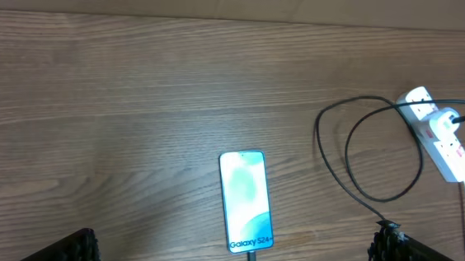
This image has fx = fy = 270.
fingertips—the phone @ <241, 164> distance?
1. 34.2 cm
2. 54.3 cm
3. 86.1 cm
1

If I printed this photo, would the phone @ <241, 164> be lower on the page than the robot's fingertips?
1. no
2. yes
1

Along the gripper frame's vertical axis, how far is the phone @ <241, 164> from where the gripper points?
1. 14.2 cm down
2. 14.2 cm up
1

